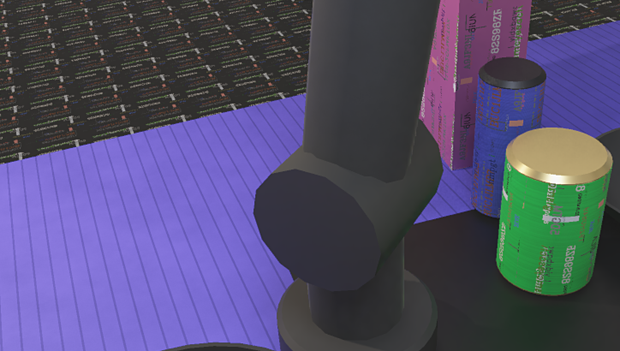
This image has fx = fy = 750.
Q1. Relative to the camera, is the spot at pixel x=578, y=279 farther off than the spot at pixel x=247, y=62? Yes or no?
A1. No.

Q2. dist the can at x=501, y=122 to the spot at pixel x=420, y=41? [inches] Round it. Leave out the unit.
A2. 9

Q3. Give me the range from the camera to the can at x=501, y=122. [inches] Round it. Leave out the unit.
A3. 24

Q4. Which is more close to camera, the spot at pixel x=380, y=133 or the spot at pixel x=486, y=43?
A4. spot at pixel x=380, y=133

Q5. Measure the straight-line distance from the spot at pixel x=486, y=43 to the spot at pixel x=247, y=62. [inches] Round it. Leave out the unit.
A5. 91

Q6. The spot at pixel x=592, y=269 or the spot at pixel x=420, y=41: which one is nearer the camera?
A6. spot at pixel x=420, y=41

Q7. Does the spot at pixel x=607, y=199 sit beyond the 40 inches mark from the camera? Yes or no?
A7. No.

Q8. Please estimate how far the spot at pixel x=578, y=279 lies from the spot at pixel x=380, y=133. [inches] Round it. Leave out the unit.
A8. 10

